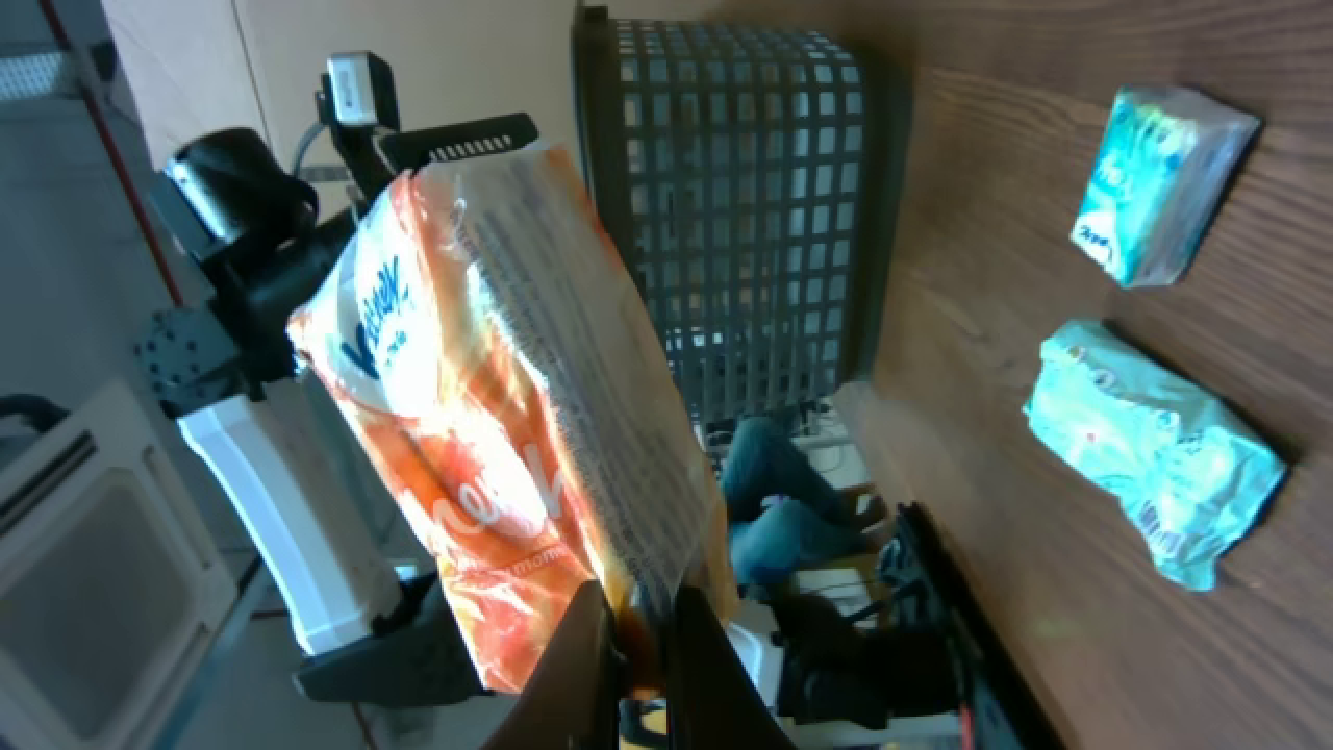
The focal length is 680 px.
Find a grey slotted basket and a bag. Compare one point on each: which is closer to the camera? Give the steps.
Grey slotted basket: at (742, 121), depth ≈ 54.2 cm
Bag: at (473, 336), depth ≈ 9.7 cm
Depths: 9.7 < 54.2
Closer to the camera: bag
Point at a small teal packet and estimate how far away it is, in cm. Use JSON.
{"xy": [1127, 419], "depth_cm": 30.4}
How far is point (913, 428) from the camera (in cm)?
61.4
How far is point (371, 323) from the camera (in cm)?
10.6
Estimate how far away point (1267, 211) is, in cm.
25.7
